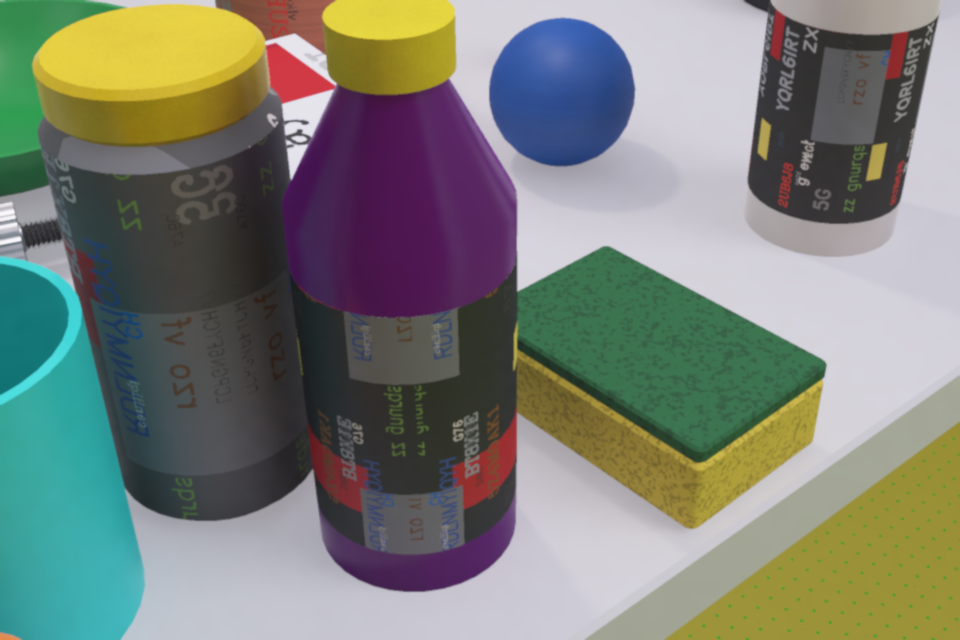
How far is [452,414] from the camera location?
1.044ft

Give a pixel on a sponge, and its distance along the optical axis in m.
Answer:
(661, 384), 0.374 m

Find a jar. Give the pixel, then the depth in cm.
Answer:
(180,251), 31.5 cm

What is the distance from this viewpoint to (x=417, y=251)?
0.289 meters

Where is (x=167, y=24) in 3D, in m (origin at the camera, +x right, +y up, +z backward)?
(-0.081, 0.076, -0.325)

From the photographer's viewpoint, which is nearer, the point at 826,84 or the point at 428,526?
the point at 428,526

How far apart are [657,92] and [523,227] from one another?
0.467 feet

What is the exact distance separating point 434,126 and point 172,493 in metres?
0.144

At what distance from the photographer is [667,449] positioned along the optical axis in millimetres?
361

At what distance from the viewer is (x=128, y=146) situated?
302 mm

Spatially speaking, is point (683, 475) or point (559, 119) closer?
point (683, 475)

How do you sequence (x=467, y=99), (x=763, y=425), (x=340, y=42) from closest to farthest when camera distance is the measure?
(x=340, y=42) → (x=763, y=425) → (x=467, y=99)

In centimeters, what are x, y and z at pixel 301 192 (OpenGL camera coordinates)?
(-4.2, 3.0, -29.9)

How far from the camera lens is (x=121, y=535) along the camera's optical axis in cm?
33.3

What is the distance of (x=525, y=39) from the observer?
52.1 cm

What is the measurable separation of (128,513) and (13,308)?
0.206 ft

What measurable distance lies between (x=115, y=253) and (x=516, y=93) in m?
0.240

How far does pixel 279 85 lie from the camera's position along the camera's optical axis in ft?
1.468

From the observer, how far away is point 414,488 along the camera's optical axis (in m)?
0.329
